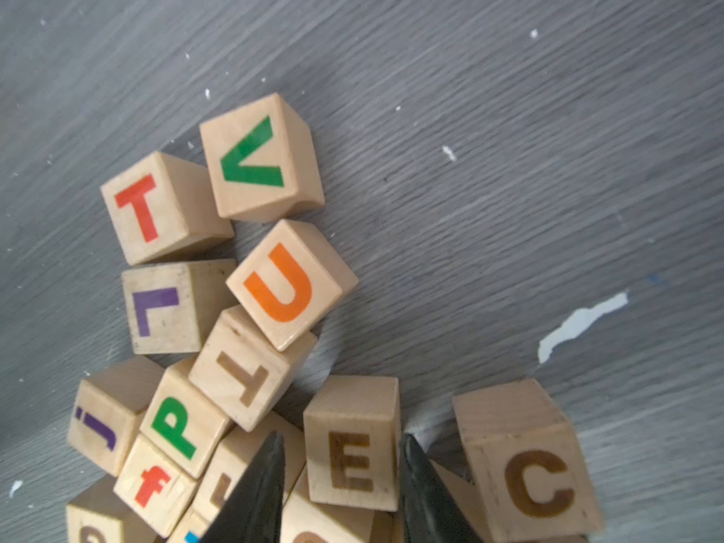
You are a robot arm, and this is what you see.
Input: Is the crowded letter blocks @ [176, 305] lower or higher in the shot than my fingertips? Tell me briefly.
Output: In the shot, the crowded letter blocks @ [176, 305] appears higher than the fingertips.
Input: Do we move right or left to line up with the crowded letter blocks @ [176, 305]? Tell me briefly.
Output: left
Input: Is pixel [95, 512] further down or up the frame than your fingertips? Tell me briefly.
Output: In the frame, pixel [95, 512] appears further down.
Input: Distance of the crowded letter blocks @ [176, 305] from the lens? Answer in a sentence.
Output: It's about 106 mm away.
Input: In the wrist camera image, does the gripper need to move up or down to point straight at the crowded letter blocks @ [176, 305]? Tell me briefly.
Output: Should be up.
